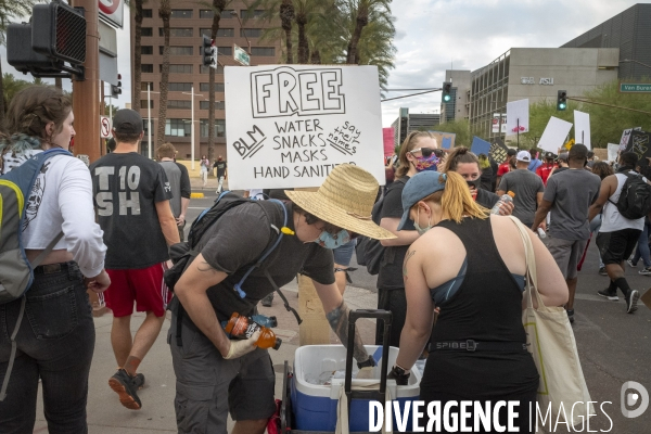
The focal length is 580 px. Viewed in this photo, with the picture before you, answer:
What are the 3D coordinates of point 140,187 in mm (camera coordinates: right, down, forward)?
(-1337, -216, 4188)

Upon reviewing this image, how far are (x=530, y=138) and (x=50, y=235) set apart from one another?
69.4 metres

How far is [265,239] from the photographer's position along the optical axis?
2.41 m

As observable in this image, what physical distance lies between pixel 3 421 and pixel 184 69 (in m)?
78.0

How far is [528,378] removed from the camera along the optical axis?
243 cm

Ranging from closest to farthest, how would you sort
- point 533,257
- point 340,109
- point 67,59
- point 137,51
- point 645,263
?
point 533,257 → point 340,109 → point 67,59 → point 645,263 → point 137,51

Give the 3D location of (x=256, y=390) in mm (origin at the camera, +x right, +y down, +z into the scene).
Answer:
(-338, 850, 2844)

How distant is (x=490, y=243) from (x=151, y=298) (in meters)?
2.75

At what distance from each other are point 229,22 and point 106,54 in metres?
70.8

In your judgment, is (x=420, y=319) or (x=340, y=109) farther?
(x=340, y=109)

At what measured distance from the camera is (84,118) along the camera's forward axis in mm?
5746

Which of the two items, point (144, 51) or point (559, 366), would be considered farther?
point (144, 51)

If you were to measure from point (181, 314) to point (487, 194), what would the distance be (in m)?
2.70

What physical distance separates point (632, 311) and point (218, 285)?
6413mm

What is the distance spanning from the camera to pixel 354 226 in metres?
2.41

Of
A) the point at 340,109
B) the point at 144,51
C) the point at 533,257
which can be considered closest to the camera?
the point at 533,257

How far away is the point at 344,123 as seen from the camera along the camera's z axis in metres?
3.91

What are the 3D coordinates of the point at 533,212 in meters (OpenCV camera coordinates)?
(3.05, -0.07, 8.51)

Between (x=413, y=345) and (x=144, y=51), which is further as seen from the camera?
(x=144, y=51)

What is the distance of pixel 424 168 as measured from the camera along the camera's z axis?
163 inches

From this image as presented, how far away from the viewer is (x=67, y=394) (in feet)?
8.49

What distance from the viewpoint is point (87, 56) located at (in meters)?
5.66

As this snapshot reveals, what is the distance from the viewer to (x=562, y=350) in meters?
2.53
